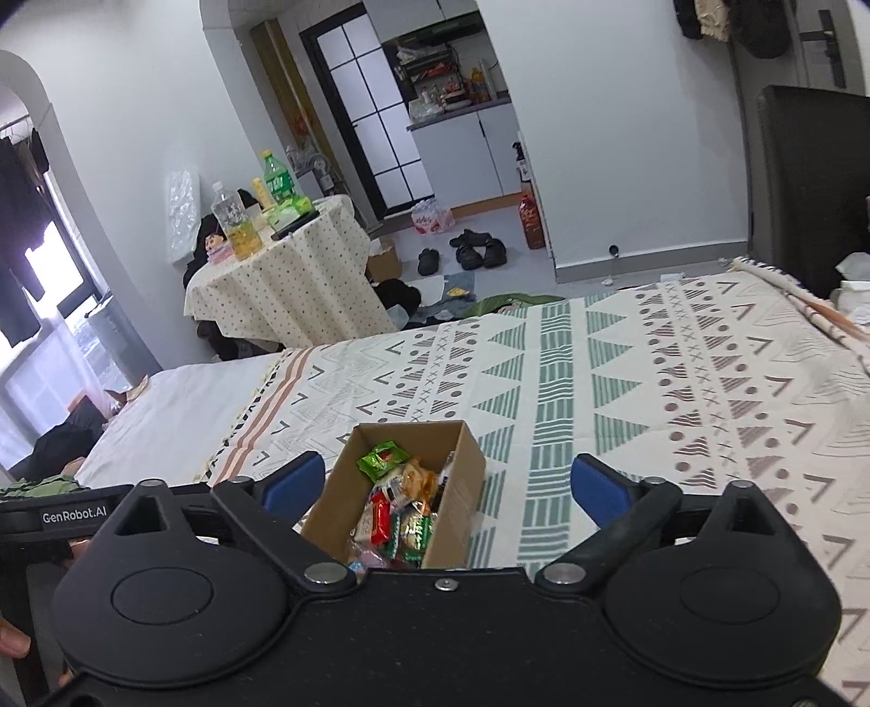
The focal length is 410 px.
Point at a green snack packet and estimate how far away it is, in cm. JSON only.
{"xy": [387, 455], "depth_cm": 49.4}
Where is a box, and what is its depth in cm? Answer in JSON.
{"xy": [333, 516], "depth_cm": 42.9}
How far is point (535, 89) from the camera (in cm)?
124.5
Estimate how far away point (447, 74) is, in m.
2.520
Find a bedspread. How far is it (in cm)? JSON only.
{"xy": [702, 384], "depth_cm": 46.9}
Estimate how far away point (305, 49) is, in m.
2.533
